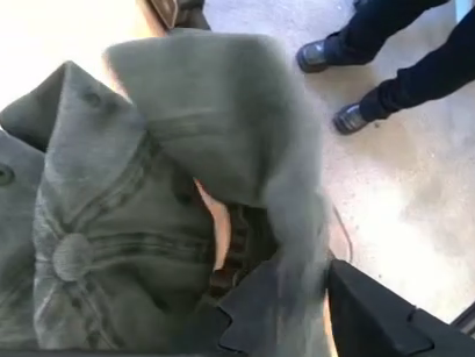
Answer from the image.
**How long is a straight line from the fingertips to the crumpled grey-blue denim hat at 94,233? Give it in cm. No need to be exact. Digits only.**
8

